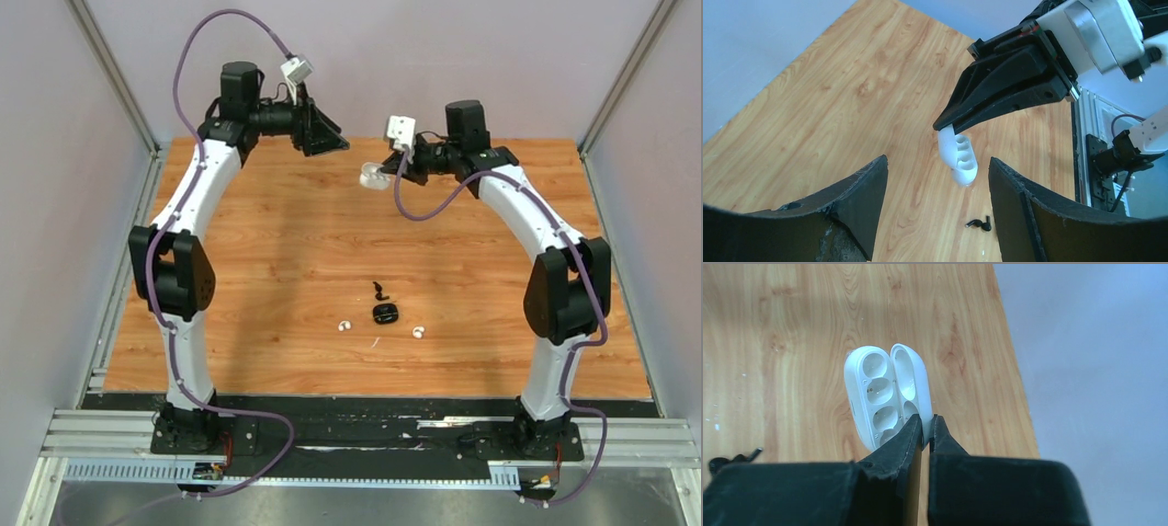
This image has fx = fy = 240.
**Question:** Find the distance between the spot at (753, 184) and the camera.
[A] 14.2 in [B] 25.6 in
**Answer:** [A]

**Question:** Is the spot at (1086, 202) further away from the camera than the spot at (1027, 231)?
[A] Yes [B] No
**Answer:** [A]

**Question:** Tell me how far it is between the spot at (903, 74) and the case near (958, 156).
[A] 63.7 in [B] 15.4 in [C] 31.3 in
**Answer:** [B]

**Question:** Give me the depth of the case near (958, 156).
[A] 4.7 in [B] 9.1 in
**Answer:** [B]

**Question:** Find the depth of the spot at (771, 43).
[A] 16.1 in [B] 7.8 in
**Answer:** [A]

**Question:** Depth-wise, how much farther is the spot at (1126, 85) than the spot at (817, 216)?
[A] 12.9 in [B] 27.9 in
**Answer:** [B]

**Question:** How far back from the lens is the spot at (903, 74)?
[A] 11.0 in [B] 22.4 in [C] 5.4 in
**Answer:** [B]

**Question:** How long would a straight line from the spot at (1126, 85) to the spot at (771, 43) be?
[A] 38.5 in [B] 83.7 in
**Answer:** [A]

